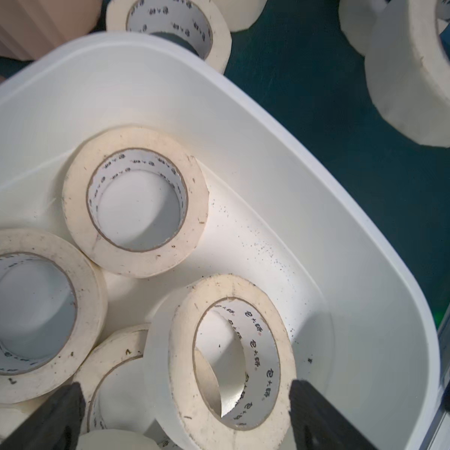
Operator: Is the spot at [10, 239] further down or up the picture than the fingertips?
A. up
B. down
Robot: A
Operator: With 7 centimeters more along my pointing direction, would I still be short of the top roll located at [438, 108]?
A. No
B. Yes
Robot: B
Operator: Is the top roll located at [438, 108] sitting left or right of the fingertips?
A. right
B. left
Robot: A
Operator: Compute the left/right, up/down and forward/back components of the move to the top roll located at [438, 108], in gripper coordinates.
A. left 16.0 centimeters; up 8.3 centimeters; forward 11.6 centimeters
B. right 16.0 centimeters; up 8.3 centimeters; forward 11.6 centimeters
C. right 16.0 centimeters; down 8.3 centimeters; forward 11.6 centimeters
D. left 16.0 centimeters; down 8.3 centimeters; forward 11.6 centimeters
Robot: B
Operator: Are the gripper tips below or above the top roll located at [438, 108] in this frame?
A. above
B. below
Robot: B
